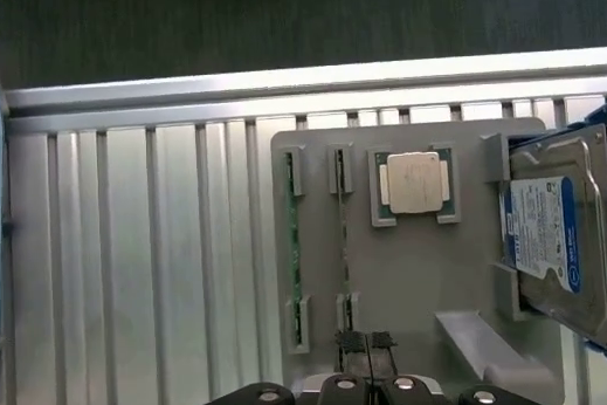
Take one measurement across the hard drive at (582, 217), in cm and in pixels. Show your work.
True size ≈ 10.1 cm
Edges: (574, 130), (594, 343)
Size in the image = √((594 − 574)² + (343 − 130)²) = 214 px
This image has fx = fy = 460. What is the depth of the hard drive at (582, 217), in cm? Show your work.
Depth = focal length × true size / size in the image = 460 × 10.1 / 214 = 21.7 cm
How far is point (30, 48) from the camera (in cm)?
122.6
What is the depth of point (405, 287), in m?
0.341
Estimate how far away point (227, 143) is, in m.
0.361
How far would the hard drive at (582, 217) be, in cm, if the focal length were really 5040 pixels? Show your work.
Depth = focal length × true size / size in the image = 5040 × 10.1 / 214 = 237.9 cm
